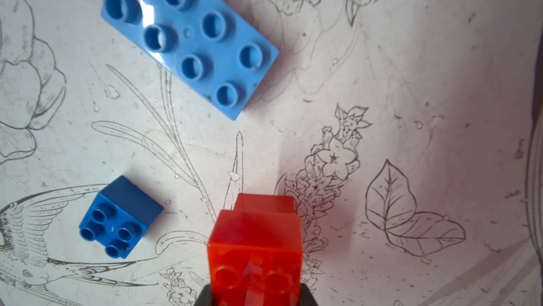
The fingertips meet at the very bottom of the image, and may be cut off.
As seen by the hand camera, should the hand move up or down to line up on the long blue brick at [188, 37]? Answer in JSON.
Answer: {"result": "up"}
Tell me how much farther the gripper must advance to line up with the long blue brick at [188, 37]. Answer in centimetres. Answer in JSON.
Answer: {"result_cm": 3.6}
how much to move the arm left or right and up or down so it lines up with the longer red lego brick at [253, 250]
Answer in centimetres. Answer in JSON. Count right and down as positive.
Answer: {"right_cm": -0.1, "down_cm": -3.2}
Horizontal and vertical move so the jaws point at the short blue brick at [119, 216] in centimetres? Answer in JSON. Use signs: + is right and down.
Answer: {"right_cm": -7.5, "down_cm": -0.8}
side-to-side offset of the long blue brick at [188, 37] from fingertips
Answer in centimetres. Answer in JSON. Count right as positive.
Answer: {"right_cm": -2.6}
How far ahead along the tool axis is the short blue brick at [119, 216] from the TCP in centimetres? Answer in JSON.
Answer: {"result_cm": 3.9}
